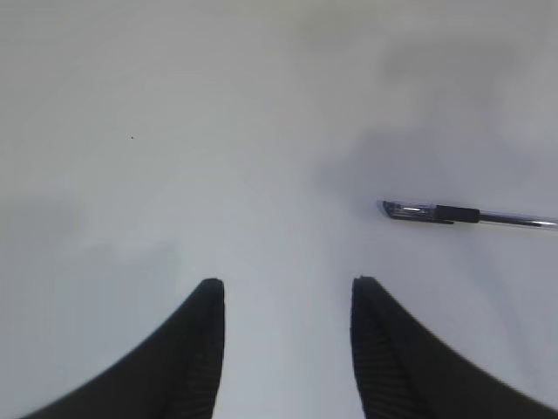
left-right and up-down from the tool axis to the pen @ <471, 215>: Right 13.6 centimeters / down 5.4 centimeters
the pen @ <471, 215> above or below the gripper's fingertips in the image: Above
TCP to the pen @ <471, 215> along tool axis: 18.8 centimeters
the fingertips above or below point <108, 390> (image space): Above
